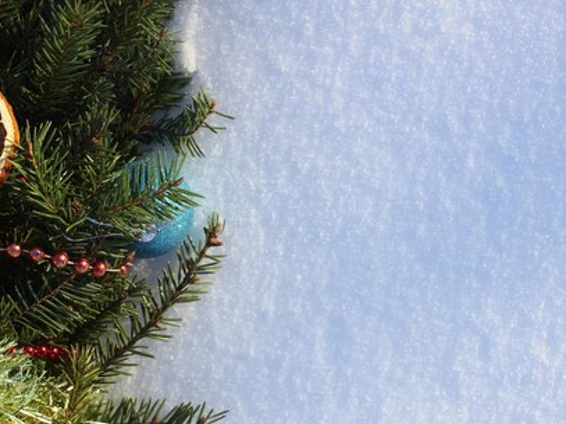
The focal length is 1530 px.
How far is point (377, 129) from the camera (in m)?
0.78
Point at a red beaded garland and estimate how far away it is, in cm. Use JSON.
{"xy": [17, 252], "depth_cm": 72.3}
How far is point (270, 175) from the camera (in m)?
0.79
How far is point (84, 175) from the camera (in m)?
0.73
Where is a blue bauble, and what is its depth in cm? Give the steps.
Location: (163, 237)
Opposite edges: (135, 253), (193, 216)
Span in the image = √((193 - 135)² + (253 - 216)²) = 69 px
True span ≈ 3.5 cm
Distance = focal length × true span / span in the image = 1530 × 3.5 / 69 = 77.6 cm
